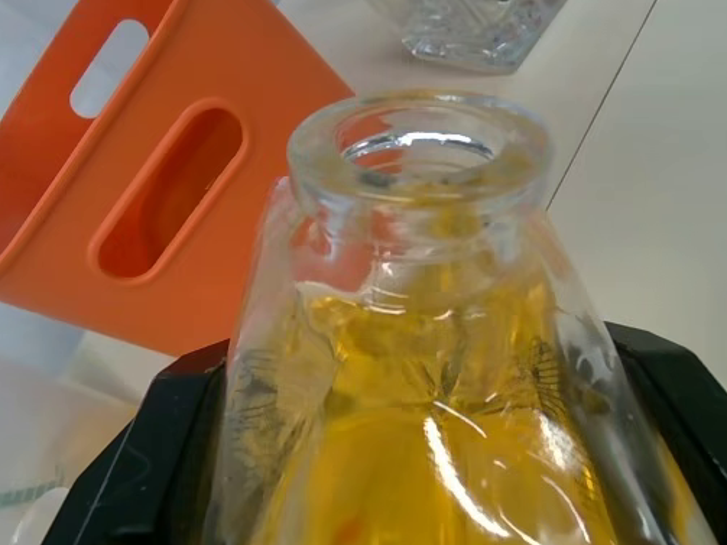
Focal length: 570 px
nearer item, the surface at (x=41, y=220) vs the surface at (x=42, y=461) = The surface at (x=41, y=220).
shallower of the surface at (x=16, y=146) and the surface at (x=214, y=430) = The surface at (x=214, y=430).
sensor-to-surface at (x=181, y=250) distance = 0.225 m.
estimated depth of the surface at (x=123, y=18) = 0.376 m.
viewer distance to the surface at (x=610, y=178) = 0.225 m.
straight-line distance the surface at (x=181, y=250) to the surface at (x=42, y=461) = 0.142 m.
